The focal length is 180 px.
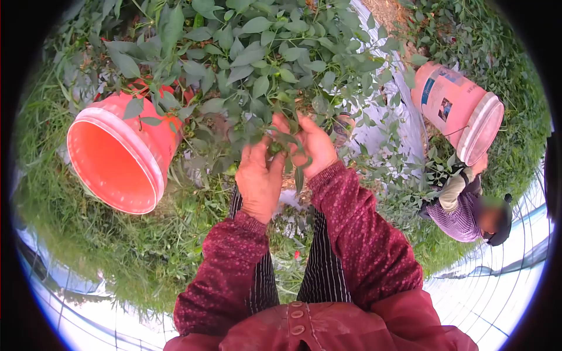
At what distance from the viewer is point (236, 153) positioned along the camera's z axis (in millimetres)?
324

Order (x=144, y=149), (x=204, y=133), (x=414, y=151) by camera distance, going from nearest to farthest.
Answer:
(x=144, y=149)
(x=204, y=133)
(x=414, y=151)

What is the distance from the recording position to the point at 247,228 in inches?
10.11

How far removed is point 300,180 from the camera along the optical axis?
281mm

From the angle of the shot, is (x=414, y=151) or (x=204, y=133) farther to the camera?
(x=414, y=151)

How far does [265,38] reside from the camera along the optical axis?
19.4cm

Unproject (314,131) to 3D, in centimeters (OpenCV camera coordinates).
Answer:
(4.9, -7.1, 27.6)

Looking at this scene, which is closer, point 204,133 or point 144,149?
point 144,149

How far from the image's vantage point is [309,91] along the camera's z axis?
336 millimetres

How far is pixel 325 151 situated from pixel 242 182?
13.8cm

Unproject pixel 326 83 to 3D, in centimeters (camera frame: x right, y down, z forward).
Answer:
(7.0, -15.5, 26.4)

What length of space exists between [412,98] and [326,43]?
0.643 meters

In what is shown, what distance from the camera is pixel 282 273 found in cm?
150.8

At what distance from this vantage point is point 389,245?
206mm

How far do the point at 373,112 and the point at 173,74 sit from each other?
0.642 meters

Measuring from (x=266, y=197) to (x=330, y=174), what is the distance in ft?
0.336

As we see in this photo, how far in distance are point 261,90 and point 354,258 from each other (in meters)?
0.286

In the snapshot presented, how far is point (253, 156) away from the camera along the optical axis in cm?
26.8

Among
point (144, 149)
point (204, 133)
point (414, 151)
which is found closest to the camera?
point (144, 149)

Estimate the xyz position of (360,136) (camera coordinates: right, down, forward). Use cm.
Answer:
(31.2, -16.3, 66.8)

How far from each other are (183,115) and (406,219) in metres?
1.188

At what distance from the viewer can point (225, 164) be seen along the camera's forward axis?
0.338m

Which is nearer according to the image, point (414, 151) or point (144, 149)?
point (144, 149)
